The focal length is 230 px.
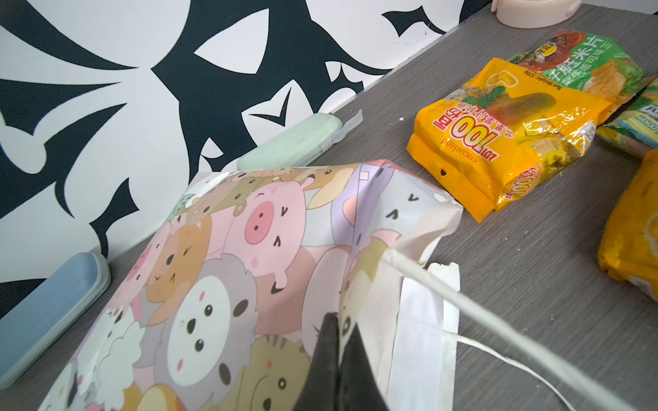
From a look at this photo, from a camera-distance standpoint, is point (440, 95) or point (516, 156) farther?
point (440, 95)

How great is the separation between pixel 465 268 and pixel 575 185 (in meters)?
0.155

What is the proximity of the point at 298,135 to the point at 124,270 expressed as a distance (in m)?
0.336

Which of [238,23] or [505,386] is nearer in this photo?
[505,386]

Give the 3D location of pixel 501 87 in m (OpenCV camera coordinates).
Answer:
(0.193, -0.119, 0.270)

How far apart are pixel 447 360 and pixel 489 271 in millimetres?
92

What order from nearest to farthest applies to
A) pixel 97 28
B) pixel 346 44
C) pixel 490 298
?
pixel 490 298 < pixel 97 28 < pixel 346 44

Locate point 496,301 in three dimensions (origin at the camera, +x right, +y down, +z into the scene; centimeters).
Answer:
(15.2, 9.5, 22.0)

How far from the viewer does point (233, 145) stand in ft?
1.345

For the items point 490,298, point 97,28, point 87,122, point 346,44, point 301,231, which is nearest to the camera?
point 301,231

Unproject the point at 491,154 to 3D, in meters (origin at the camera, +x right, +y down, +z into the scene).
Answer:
(0.159, -0.040, 0.238)

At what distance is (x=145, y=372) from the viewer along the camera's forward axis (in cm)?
15.0

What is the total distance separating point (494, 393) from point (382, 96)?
0.400m

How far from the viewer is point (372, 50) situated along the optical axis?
44.3 cm

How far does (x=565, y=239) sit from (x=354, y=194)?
248mm

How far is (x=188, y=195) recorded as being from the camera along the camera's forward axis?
225 millimetres

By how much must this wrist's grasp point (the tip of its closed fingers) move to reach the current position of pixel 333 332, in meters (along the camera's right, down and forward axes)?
(-0.001, -0.006, -0.014)

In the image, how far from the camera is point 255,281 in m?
0.135

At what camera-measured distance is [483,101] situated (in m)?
0.269

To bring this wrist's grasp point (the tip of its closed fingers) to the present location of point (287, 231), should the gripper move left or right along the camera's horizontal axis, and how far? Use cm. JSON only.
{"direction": "left", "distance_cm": 3.0}

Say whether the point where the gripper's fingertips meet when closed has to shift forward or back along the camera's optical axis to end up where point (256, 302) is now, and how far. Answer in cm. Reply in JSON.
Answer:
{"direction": "forward", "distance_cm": 3.4}

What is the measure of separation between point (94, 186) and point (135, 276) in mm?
243

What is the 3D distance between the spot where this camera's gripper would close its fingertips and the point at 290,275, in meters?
0.041

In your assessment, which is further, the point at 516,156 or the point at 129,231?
the point at 129,231

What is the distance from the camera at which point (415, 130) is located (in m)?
0.297

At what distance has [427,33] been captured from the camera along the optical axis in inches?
19.07

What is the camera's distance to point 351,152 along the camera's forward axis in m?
0.369
